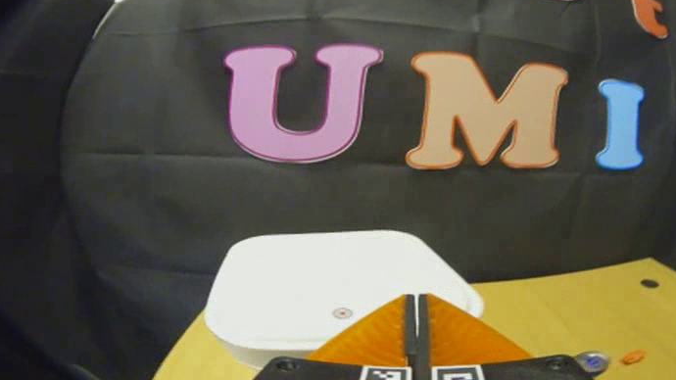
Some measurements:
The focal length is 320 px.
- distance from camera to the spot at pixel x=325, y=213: 65 cm.
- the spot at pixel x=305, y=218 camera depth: 65 cm.
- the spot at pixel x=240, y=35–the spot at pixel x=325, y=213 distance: 48 cm.
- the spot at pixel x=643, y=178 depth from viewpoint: 51 cm.
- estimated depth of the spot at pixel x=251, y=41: 58 cm.
